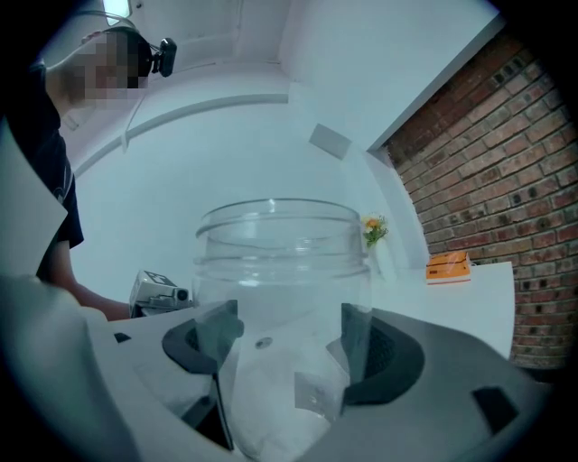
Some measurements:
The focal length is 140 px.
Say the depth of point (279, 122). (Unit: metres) Approximately 0.739 metres
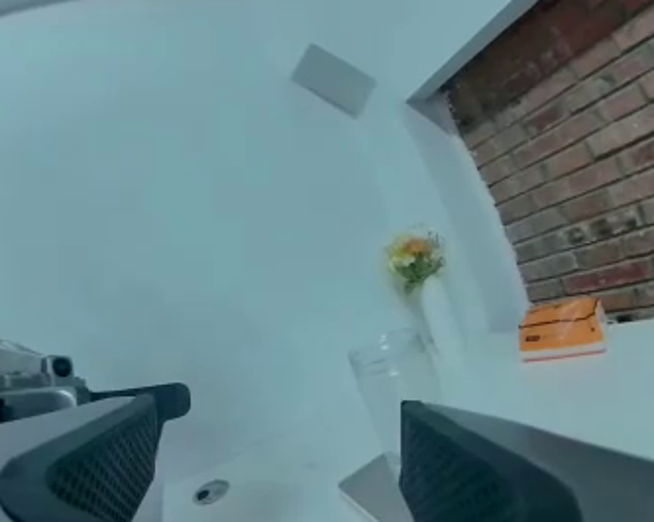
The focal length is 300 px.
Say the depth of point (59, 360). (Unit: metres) Approximately 0.180 metres
